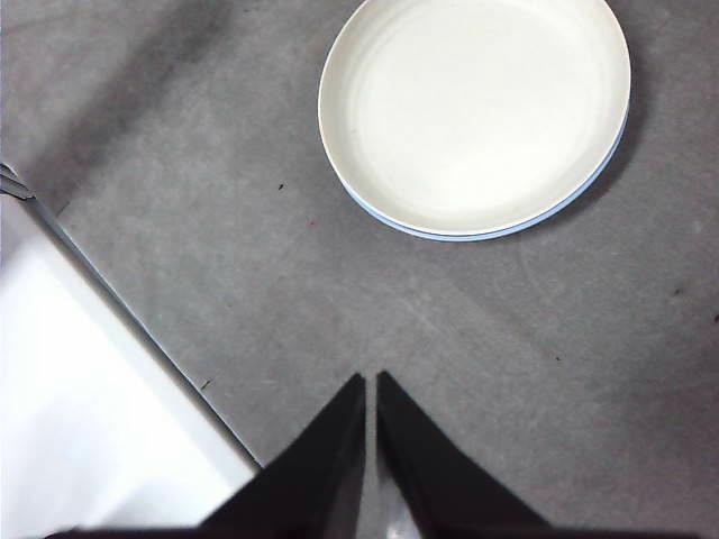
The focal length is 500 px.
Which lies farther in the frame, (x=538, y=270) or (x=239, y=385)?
(x=239, y=385)

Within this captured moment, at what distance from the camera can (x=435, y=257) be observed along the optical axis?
13.53 inches

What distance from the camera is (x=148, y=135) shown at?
44.3 cm

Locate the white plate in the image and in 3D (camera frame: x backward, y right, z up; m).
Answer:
[474, 110], at (-0.357, 0.075, 0.111)

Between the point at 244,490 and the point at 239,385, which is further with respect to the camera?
the point at 239,385

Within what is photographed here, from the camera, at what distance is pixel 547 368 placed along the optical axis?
0.304 metres

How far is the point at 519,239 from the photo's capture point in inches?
13.01

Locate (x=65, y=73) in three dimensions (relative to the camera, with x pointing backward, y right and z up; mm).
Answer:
(-496, -295, 190)

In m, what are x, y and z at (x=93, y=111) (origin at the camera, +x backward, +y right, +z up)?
(-0.470, -0.253, 0.144)

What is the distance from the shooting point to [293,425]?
338 mm

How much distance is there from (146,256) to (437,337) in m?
0.243

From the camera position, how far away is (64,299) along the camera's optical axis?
0.418 m

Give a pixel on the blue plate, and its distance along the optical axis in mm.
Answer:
(465, 238), 321 mm

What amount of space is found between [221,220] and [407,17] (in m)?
0.213

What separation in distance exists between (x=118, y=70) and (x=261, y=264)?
0.257 meters

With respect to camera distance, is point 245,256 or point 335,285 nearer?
point 335,285

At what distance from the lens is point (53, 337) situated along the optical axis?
16.18 inches

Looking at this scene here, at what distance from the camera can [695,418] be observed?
27.7cm

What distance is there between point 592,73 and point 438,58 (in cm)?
10.7
